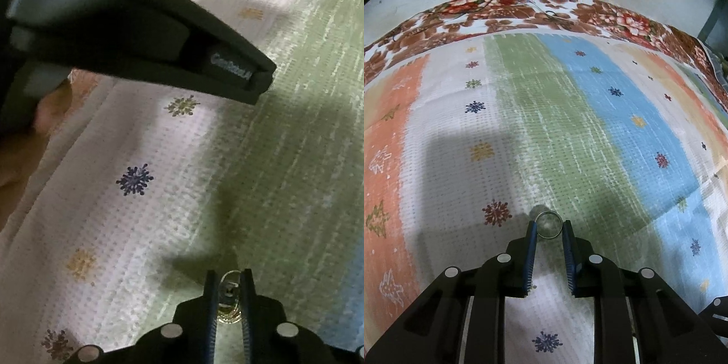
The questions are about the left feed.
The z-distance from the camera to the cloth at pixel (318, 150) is 14.0 cm.
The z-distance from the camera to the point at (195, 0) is 22.8 cm.
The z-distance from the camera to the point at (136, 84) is 19.6 cm.
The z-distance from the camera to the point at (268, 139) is 15.1 cm.
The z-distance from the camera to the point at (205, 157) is 15.5 cm.
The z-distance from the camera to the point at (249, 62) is 6.5 cm.
